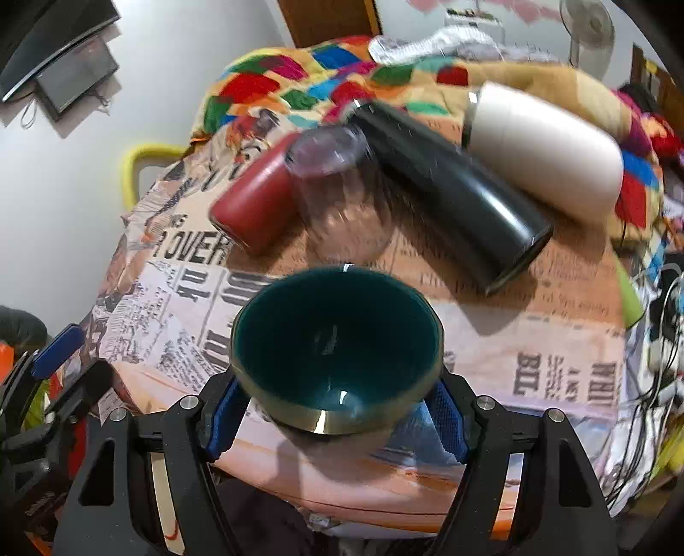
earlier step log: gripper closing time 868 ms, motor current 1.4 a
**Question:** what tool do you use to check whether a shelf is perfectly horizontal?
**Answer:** a spirit level

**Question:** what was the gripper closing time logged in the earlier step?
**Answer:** 868 ms

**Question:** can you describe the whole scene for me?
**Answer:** a gripper with black and blue fingers is at a small table covered with a newspaper-style print, with a dark green cup between its fingers. behind that are a clear cup and red, black and white cylindrical items, with a colourful patterned cloth further back. there's a white wall on the left, and a fan and some cables on the right.

**Question:** Using depth, how far is the spot at pixel x=187, y=391 from the spot at pixel x=234, y=271 in inches? No need to be exact.
**Answer:** 5 inches

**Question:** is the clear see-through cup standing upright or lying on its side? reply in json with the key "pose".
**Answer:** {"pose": "upright"}

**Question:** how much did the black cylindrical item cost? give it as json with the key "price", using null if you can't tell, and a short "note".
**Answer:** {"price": null, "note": "can't tell the price from a photo"}

**Question:** camera to the spot at pixel x=457, y=382 distance pls
(Unit: inches) No need to be exact.
**Answer:** 3 inches

**Question:** What distance is the teal cup at x=338, y=342 from the camera at in inches? No need to be exact.
**Answer:** 5 inches

**Question:** Roughly how far is the spot at pixel x=546, y=276 from the teal cup at x=338, y=342 in the actual scene in inches? No need to be exact.
**Answer:** 6 inches

